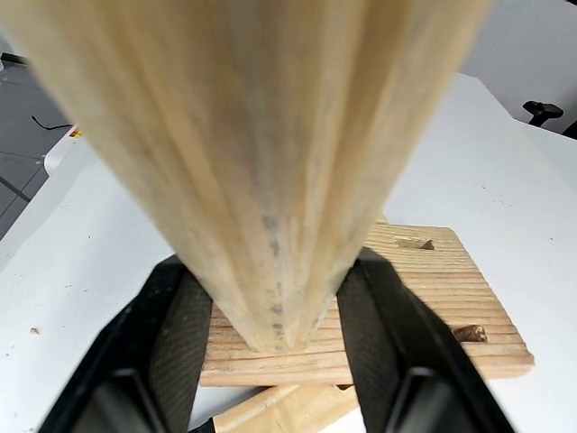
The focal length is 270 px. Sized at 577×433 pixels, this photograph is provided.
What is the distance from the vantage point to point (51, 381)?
164 mm

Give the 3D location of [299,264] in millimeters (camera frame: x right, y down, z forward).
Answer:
(3, 8, 64)

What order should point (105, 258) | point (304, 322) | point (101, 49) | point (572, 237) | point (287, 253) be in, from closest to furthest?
point (101, 49) < point (287, 253) < point (304, 322) < point (105, 258) < point (572, 237)

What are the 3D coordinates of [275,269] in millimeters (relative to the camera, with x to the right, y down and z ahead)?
(-2, 9, 64)

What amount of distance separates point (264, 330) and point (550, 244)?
0.390 metres

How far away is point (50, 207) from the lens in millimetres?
237

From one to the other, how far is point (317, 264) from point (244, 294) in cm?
2.2

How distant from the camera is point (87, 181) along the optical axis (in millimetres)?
259

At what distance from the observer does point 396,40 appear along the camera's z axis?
3.3cm

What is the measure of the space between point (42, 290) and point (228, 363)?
164mm

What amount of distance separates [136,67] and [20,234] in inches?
10.47

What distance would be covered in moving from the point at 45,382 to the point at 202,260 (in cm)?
18.1

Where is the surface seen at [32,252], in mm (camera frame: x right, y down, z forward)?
(-195, 16, 210)

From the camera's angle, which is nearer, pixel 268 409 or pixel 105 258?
pixel 268 409

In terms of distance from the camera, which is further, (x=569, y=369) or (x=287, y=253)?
(x=569, y=369)

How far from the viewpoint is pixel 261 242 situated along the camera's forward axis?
5.8 cm

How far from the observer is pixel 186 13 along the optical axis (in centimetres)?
3.0

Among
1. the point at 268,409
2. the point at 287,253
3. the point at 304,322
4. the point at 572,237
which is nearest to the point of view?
the point at 287,253

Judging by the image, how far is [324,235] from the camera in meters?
0.059

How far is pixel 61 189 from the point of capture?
24.9 centimetres

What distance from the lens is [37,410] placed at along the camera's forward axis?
0.154m

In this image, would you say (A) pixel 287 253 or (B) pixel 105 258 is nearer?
(A) pixel 287 253
